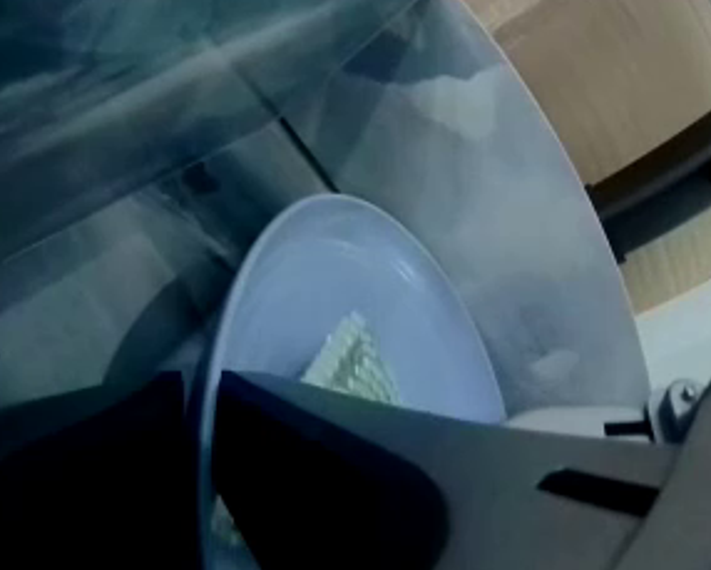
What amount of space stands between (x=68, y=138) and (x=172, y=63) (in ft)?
0.074

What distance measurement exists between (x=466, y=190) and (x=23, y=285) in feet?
0.732

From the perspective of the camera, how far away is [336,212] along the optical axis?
0.175 meters

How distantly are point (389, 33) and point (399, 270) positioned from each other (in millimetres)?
130

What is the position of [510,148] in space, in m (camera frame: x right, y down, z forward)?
(0.088, -0.069, 0.208)

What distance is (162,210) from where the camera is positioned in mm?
129

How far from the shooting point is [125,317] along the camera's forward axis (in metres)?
0.104

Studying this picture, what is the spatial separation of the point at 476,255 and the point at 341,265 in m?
0.102

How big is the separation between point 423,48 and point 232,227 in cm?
14.0

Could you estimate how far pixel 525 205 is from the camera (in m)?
0.224

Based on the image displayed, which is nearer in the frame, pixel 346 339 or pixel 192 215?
pixel 192 215

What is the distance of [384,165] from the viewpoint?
9.11 inches

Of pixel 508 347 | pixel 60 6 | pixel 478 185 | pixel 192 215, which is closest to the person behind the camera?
pixel 60 6

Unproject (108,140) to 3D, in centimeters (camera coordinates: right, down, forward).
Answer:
(-4.7, -2.8, 5.8)

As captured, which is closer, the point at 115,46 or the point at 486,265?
the point at 115,46

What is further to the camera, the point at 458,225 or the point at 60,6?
the point at 458,225

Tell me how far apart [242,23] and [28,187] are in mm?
52

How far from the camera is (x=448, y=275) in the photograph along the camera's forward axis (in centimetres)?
26.0

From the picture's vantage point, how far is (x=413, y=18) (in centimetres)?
17.9

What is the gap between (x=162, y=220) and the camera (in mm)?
128

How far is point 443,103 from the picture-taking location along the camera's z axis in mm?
203

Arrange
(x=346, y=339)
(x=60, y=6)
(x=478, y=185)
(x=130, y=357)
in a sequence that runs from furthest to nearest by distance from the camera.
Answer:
(x=478, y=185), (x=346, y=339), (x=130, y=357), (x=60, y=6)

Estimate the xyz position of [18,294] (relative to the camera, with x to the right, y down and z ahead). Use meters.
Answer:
(-0.087, 0.008, 0.074)
